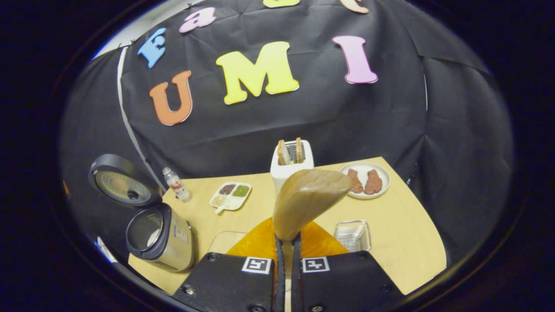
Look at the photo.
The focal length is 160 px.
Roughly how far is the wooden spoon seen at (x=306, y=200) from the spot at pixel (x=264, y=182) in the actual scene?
About 59.2 centimeters
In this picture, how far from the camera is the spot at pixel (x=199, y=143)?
About 76.9 centimeters
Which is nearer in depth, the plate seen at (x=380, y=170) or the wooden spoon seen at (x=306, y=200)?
The wooden spoon
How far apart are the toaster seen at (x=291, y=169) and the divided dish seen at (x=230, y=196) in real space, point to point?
About 31.6 centimeters
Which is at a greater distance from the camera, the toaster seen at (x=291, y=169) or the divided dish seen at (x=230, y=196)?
The divided dish
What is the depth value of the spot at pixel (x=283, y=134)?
About 72.9 centimeters
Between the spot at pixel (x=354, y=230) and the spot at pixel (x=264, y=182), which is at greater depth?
The spot at pixel (x=264, y=182)
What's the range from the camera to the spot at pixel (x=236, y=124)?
About 71.9 centimeters
